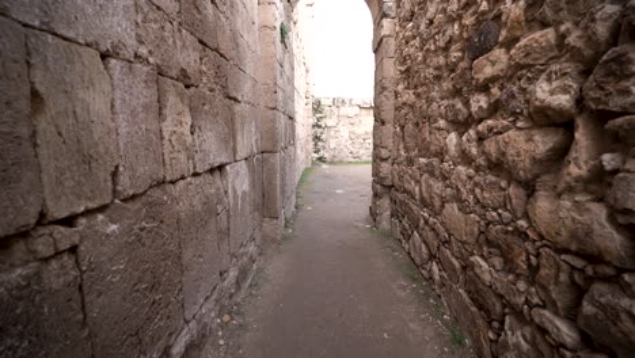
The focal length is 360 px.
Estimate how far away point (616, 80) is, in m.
1.288
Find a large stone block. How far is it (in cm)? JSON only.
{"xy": [72, 125], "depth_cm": 127.0}
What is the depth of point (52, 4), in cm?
122.3
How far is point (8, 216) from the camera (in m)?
1.171
